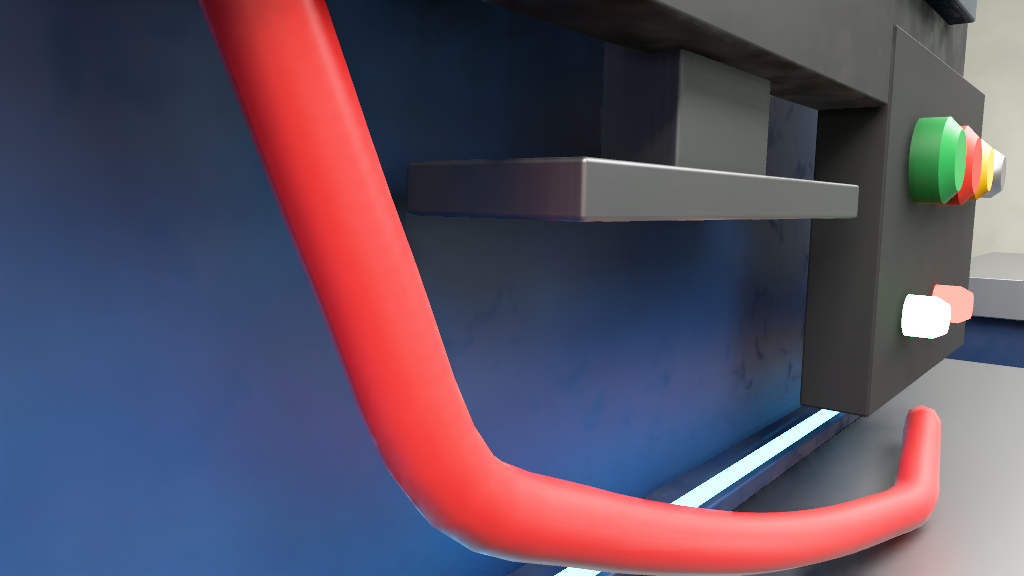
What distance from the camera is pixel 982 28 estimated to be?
12.601ft

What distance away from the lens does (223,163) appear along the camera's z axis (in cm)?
24.9

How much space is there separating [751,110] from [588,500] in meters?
0.221

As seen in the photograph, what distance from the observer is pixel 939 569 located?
0.443 metres

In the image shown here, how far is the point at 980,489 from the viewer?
571 mm

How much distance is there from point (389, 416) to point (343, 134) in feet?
0.239

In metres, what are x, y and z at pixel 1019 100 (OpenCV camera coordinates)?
(2.488, -0.919, 3.767)

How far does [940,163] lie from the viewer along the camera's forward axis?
510 mm

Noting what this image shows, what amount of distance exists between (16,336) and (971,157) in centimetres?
60.2

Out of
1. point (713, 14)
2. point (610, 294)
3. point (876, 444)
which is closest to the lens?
point (713, 14)

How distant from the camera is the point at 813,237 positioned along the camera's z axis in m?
0.515

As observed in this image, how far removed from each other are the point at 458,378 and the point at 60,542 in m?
0.168

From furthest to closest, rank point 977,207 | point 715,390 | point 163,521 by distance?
point 977,207
point 715,390
point 163,521

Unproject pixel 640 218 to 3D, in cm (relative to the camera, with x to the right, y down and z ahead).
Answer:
(4.4, -2.4, 26.4)

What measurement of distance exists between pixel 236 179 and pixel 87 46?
57mm

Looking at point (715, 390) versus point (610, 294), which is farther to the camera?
point (715, 390)

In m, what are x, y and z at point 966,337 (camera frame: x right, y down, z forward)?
(0.829, 0.090, 1.401)

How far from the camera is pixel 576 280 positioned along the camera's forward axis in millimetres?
415

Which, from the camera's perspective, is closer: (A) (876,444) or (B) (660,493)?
(B) (660,493)

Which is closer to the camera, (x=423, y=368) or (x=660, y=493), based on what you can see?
(x=423, y=368)

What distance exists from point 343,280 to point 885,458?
1.929ft

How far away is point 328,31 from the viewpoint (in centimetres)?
18.2

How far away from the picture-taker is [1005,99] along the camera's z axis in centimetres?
380.2
